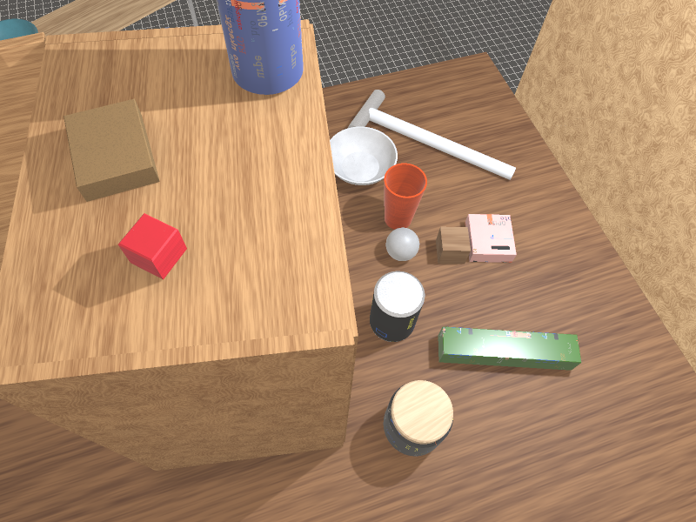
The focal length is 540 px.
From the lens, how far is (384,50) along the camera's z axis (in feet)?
7.957

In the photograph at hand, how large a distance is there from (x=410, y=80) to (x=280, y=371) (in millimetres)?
868

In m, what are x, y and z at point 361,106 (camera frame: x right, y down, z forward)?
(0.027, -0.315, 1.095)

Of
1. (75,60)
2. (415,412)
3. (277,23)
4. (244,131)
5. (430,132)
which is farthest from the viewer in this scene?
(430,132)

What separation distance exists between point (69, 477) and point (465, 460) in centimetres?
55.9

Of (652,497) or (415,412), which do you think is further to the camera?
(652,497)

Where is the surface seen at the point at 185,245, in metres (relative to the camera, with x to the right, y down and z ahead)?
(-0.128, -0.012, 0.424)

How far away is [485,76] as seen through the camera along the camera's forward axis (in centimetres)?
114.6

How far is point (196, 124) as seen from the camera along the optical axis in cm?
49.1

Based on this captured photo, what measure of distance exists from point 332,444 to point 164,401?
0.345 metres

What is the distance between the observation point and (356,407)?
805 millimetres

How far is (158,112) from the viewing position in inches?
19.57

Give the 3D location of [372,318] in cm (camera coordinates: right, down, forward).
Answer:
(3.8, 8.9, 82.9)

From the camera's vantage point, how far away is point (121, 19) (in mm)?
1569

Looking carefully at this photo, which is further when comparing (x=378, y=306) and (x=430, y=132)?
(x=430, y=132)

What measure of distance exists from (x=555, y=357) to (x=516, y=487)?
7.76 inches

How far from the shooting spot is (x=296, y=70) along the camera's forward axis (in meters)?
0.499

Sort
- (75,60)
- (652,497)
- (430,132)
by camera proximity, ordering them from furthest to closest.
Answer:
(430,132) > (652,497) > (75,60)

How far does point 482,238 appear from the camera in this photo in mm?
918

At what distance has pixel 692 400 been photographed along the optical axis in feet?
2.703

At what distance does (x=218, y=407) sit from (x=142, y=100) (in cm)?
29.6

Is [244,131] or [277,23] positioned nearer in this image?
[277,23]

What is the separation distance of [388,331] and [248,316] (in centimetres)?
44.1
